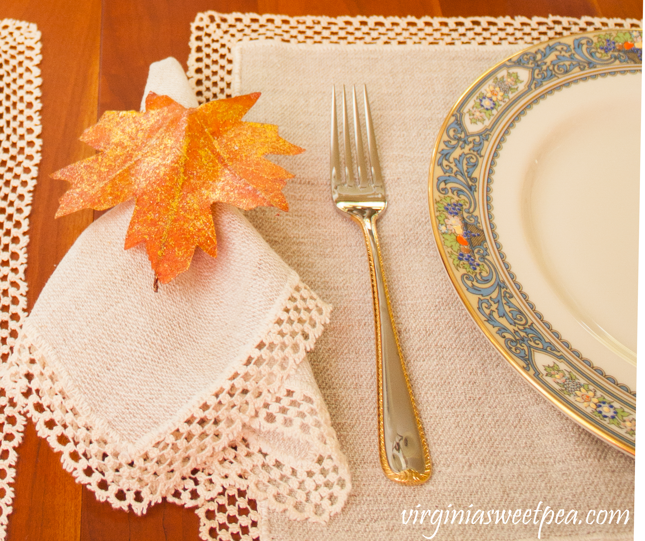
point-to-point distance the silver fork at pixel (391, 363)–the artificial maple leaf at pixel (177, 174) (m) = 0.132
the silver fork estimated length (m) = 0.185
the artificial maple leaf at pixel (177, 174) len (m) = 0.116
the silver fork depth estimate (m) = 0.289
